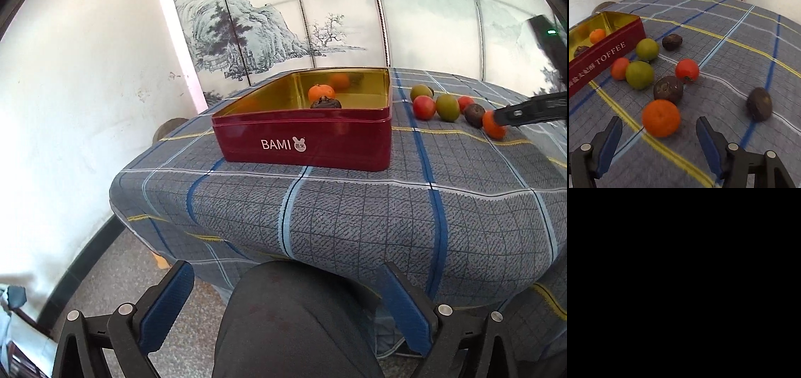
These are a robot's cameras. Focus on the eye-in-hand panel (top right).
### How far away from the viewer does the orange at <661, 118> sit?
4.9 inches

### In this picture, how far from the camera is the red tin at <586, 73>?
7.1 inches

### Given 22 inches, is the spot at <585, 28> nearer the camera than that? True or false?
true

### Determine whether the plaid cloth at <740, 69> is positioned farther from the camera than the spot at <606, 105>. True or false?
true

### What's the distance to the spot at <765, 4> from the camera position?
23.1 inches

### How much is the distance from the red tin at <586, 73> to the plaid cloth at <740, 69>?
9.4 inches

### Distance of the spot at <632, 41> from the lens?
9.0 inches

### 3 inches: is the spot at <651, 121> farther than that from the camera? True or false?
true

